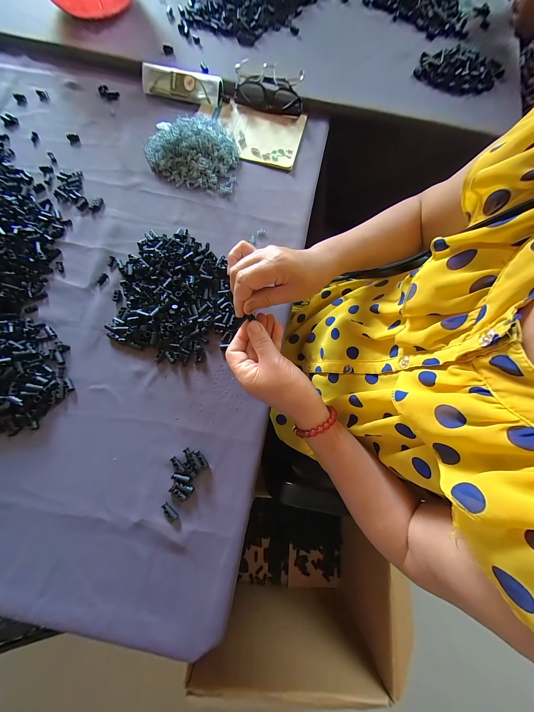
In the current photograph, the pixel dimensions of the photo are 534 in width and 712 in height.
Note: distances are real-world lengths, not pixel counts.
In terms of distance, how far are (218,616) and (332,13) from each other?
114.7 centimetres

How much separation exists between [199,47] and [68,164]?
0.373m

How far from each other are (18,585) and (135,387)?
0.270 m

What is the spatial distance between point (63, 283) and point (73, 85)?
44.0 cm

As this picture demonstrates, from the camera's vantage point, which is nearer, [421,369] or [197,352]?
[421,369]

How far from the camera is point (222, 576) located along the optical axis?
0.281m

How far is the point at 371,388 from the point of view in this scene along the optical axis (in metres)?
0.282

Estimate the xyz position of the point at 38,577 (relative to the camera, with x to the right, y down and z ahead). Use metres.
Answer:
(-0.285, 0.277, 0.283)

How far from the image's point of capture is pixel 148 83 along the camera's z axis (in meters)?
0.452

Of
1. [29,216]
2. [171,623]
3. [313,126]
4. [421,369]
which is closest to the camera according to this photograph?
[421,369]

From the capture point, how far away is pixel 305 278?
25.1 cm

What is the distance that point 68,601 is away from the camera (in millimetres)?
275

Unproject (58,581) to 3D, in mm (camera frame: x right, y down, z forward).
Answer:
(-258, 280, 280)

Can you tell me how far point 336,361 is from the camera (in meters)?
0.334

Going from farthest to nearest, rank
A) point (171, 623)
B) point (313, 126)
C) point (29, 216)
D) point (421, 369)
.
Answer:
point (313, 126), point (29, 216), point (171, 623), point (421, 369)

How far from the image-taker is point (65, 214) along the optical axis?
1.279 feet

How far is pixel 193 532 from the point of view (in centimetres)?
29.3

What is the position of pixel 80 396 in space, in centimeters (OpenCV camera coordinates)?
(-26.9, 5.8, 32.6)

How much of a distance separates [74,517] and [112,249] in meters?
0.398

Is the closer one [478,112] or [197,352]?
[197,352]

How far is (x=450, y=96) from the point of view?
459 millimetres

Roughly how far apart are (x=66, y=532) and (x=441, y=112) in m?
0.973

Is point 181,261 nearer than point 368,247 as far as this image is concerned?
No
